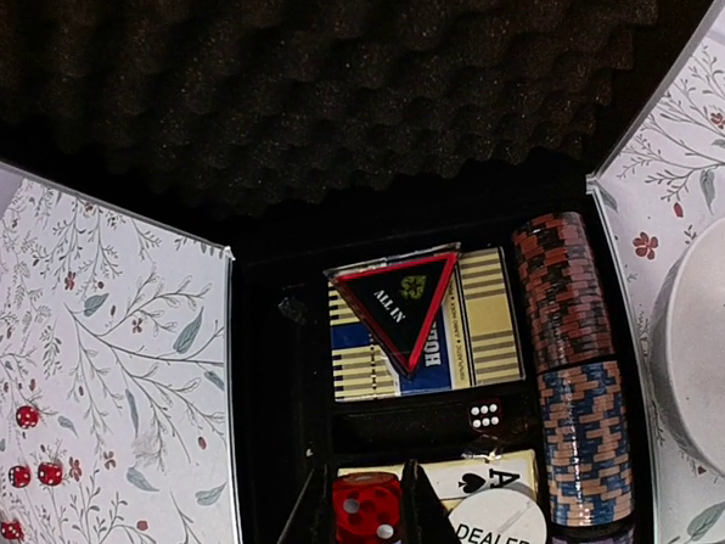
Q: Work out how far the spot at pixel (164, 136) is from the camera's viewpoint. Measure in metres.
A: Around 0.12 metres
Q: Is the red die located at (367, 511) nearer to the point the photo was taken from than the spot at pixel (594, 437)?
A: Yes
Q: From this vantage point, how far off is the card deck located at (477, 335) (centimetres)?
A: Around 18 centimetres
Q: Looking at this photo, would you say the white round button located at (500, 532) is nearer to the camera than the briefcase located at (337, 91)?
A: No
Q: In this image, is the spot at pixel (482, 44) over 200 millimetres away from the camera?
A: No
